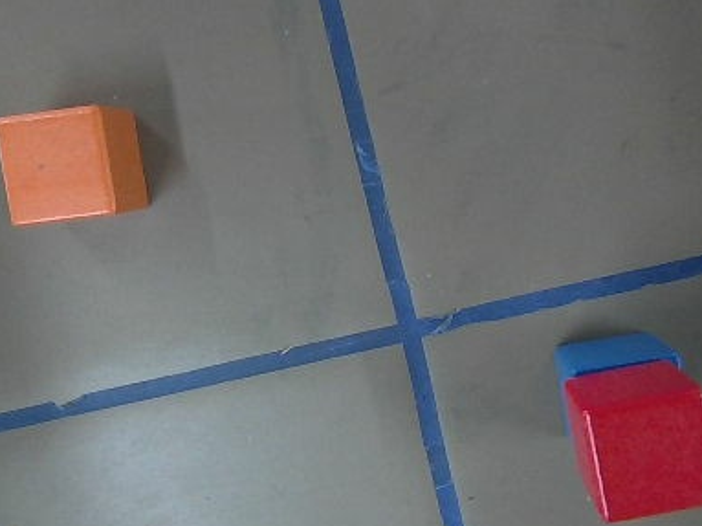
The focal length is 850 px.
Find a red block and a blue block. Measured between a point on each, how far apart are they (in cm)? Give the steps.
Red block: pixel (640, 422), depth ~ 33.7 cm
Blue block: pixel (580, 358), depth ~ 40.5 cm
Difference in the image plane ~ 2.1 cm
Depth difference = 40.5 - 33.7 = 6.8 cm
Distance = sqrt(difference in the image plane**2 + depth difference**2) = sqrt(2.1**2 + 6.8**2) = 7.1 cm
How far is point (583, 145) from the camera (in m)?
0.42
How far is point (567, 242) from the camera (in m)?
0.43
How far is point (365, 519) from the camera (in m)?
0.45
